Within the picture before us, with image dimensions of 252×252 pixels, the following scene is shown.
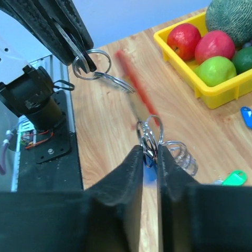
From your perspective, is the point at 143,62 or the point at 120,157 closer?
the point at 120,157

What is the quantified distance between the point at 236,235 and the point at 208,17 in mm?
527

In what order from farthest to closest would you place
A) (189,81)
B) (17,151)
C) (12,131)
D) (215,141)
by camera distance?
(12,131), (17,151), (189,81), (215,141)

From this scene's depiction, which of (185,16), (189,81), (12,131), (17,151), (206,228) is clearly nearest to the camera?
(206,228)

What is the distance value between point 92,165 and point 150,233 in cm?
16.2

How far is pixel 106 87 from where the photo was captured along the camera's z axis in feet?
1.80

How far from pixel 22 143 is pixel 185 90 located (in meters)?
0.36

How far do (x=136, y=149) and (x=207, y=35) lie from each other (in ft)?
1.27

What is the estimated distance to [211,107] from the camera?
40.4cm

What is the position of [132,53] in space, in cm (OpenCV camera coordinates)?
(1.9, -19.6, 60.8)

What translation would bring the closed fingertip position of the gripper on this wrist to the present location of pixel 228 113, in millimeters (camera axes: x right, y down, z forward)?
(176, -40, 244)

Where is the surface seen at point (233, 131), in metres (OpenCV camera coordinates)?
(0.185, 0.010, 0.368)

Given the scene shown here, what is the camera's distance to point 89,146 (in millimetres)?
445

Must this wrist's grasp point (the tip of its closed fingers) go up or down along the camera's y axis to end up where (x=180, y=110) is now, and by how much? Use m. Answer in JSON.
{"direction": "up", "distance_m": 0.047}

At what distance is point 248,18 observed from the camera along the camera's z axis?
0.41 meters

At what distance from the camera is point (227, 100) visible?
39.9 cm

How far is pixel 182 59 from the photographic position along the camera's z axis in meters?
0.49

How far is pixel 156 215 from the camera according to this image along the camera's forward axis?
0.32 m

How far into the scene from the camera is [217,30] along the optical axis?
42.7 cm

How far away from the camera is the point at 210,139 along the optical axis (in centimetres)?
37.2

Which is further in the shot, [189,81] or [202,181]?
[189,81]

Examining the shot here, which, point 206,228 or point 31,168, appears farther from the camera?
point 31,168

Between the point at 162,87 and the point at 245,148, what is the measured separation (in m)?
0.22

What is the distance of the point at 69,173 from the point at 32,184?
0.229ft

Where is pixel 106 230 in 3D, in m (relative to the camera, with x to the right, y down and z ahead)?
(-0.004, 0.024, 0.053)

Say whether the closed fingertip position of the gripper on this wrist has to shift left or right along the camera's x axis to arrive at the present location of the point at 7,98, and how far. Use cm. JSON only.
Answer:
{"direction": "left", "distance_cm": 20.2}

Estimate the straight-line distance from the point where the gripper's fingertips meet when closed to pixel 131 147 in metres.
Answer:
0.27
